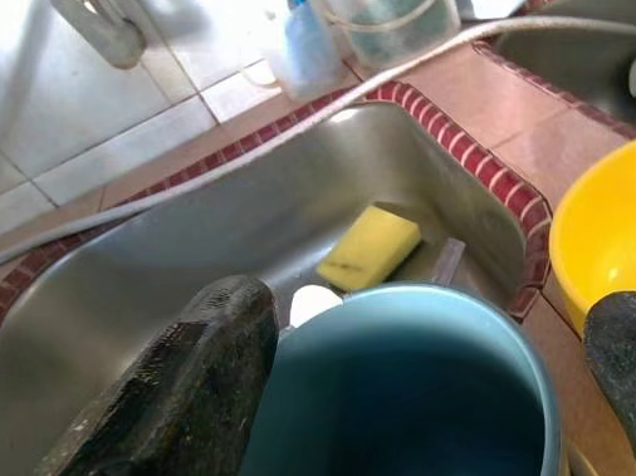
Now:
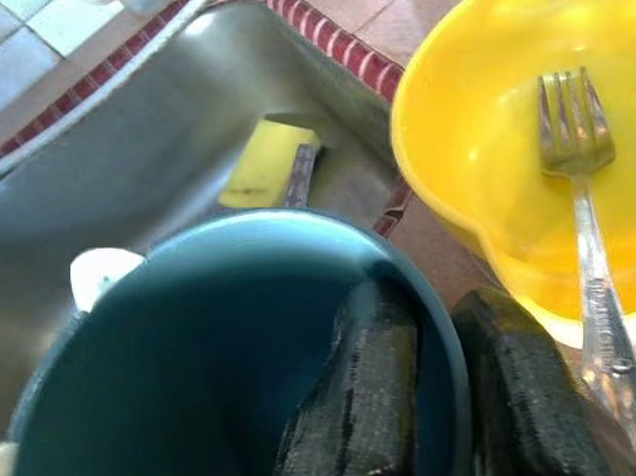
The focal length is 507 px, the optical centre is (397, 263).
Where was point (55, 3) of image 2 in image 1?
[227, 81]
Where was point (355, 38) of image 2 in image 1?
[490, 154]
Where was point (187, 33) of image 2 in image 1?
[330, 122]
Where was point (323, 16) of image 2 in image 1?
[462, 130]
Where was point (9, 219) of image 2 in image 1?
[134, 248]
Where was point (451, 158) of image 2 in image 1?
[595, 276]
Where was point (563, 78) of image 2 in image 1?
out of view
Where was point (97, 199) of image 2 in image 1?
[211, 246]
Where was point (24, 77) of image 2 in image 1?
[182, 134]
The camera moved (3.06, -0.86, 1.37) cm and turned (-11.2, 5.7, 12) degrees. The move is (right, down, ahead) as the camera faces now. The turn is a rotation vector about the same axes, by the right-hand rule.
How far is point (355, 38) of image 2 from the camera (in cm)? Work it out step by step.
Same point in image 1: (490, 154)
Lens distortion: small
With the camera's turn undone = (490, 154) rotated by (11.2, -5.7, -12) degrees = (407, 34)
Shift in x = 407 - 355 = 52 px
Pixels from centre = 407 - 397 = 10 px
Depth = (focal length * move right - pixels from centre * move ahead) / shift = (507 * 3.06 - 10 * 1.37) / 52 = (1551.42 - 13.7) / 52 = 1537.72 / 52 = 29.6 cm
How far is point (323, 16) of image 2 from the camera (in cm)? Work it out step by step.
Same point in image 1: (462, 130)
Lens distortion: small
With the camera's turn undone = (462, 130) rotated by (11.2, -5.7, -12) degrees = (373, 12)
Shift in x = 373 - 323 = 50 px
Pixels from centre = 373 - 397 = -24 px
Depth = (focal length * move right - pixels from centre * move ahead) / shift = (507 * 3.06 - (-24) * 1.37) / 50 = (1551.42 - (-32.88)) / 50 = 1584.3 / 50 = 31.7 cm
